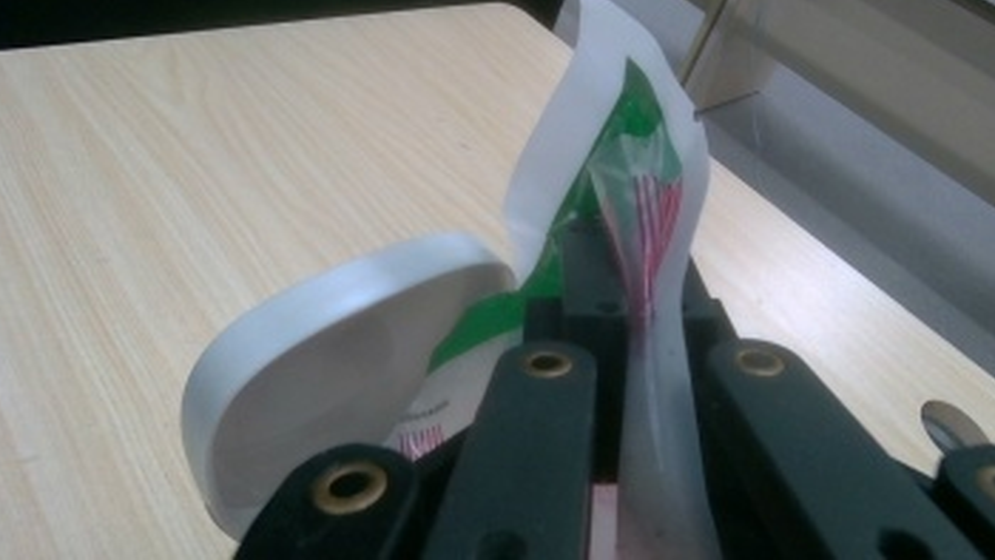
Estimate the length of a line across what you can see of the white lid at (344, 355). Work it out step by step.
Actual span ≈ 6.4 cm
Edge pixels: (189, 461), (490, 257)
Span in the image = √((490 − 189)² + (461 − 257)²) = 364 px
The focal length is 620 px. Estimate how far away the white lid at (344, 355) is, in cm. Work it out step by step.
Distance from the camera = focal length × actual span / span in the image = 620 × 6.4 / 364 = 10.9 cm
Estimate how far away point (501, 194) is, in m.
0.429
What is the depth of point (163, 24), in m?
0.774
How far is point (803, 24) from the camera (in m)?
1.631
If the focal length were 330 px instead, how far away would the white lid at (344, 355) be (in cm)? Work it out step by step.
Distance from the camera = focal length × actual span / span in the image = 330 × 6.4 / 364 = 5.8 cm
